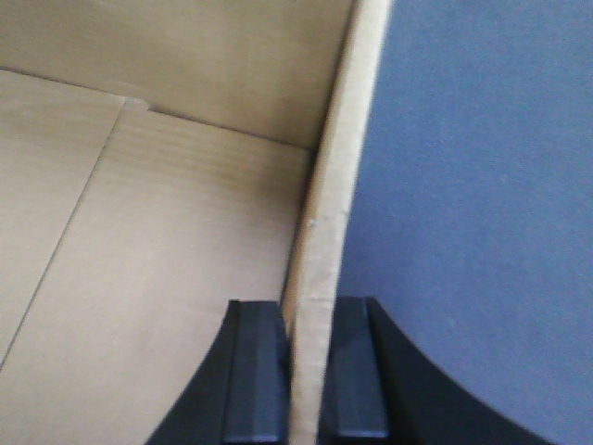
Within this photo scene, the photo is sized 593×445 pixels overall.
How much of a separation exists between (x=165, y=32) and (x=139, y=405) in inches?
7.92

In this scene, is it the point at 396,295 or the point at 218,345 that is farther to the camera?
the point at 396,295

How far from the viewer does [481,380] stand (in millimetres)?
342

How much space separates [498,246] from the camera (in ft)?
1.244

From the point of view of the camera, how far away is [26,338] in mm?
271

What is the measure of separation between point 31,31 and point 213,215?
14.8 cm

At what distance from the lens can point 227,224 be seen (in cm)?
30.2

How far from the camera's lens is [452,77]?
43.4 centimetres

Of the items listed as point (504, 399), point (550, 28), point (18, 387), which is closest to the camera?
point (18, 387)

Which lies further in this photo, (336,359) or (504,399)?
(504,399)

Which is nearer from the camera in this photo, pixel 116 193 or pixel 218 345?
pixel 218 345

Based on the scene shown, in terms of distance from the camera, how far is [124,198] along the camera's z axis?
304mm

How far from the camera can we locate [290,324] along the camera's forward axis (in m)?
0.102

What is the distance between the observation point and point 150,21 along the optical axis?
21.4 cm

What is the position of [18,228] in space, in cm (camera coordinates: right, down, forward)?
(-17.5, 1.4, 29.3)

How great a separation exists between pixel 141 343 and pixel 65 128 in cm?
15.6

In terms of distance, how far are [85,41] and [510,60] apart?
1.229ft

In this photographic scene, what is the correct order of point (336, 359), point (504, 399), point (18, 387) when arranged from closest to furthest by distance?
point (336, 359) < point (18, 387) < point (504, 399)

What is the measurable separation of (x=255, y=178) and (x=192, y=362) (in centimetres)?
12.4

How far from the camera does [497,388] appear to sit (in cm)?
34.1

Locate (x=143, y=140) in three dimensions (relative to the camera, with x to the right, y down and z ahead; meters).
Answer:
(-0.105, -0.046, 0.317)

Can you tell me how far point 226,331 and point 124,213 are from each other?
22.6 cm

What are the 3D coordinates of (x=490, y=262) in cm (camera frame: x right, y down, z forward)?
(15.7, 4.5, 37.4)
